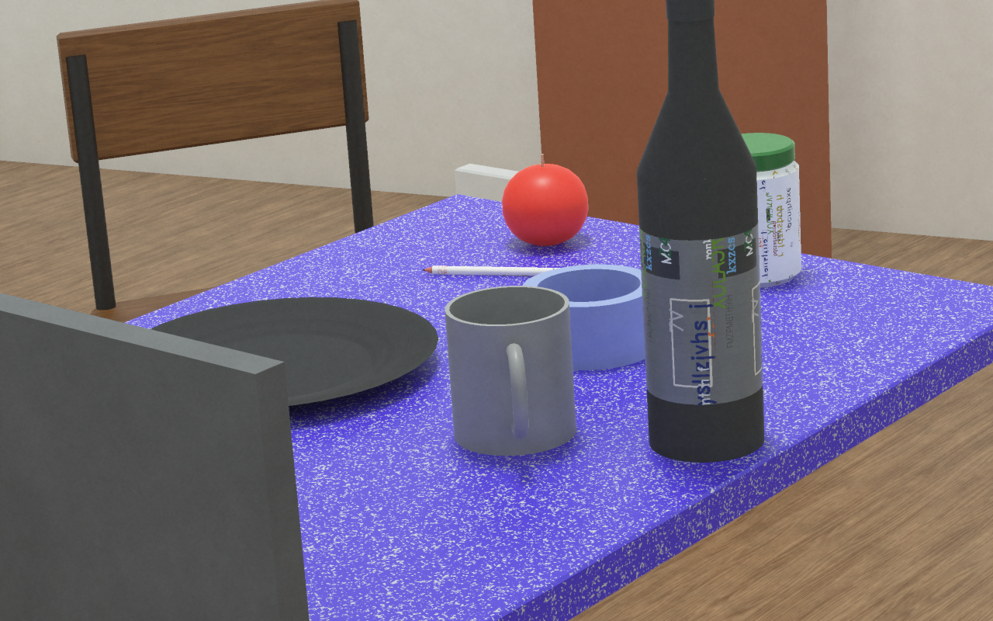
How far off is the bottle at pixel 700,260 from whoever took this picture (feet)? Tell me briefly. Roughly 5.0 ft.
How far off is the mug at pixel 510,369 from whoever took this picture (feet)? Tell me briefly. Roughly 5.1 ft.
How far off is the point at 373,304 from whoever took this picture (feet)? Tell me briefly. Roughly 6.1 ft.
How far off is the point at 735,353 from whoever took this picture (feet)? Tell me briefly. Roughly 5.1 ft.
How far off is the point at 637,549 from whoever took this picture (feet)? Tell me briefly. Roughly 4.8 ft.
